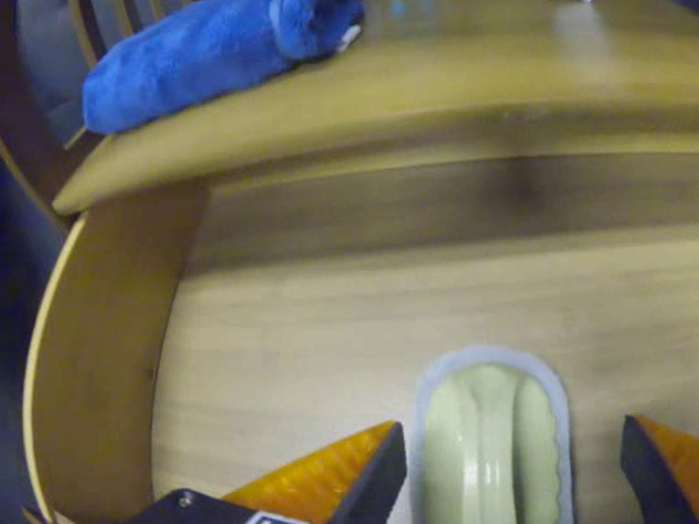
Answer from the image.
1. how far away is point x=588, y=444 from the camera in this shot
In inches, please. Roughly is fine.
6
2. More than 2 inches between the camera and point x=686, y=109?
yes
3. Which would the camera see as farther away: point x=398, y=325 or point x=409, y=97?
point x=398, y=325
